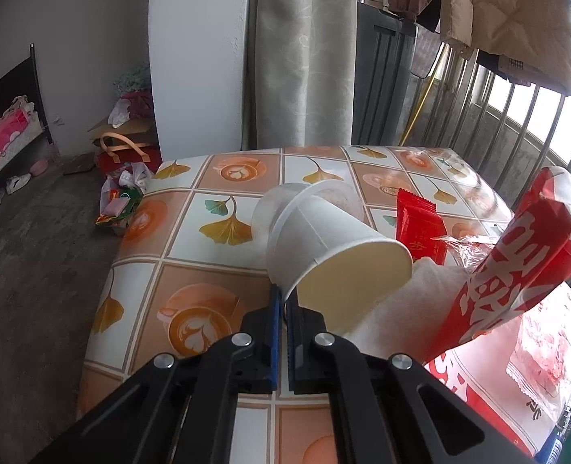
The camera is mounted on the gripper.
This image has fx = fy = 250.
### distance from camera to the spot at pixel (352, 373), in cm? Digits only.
6.1

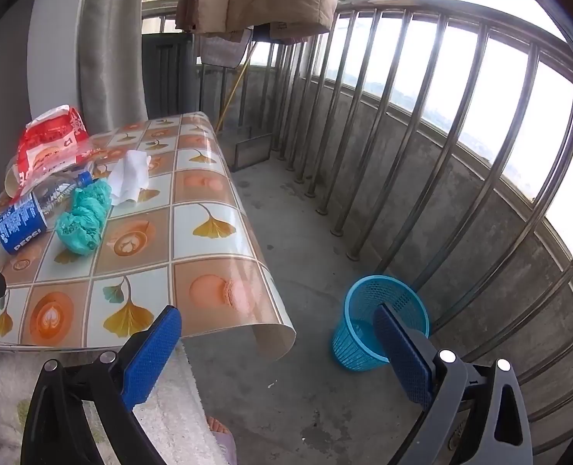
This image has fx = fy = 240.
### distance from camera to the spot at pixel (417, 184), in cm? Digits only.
75.5

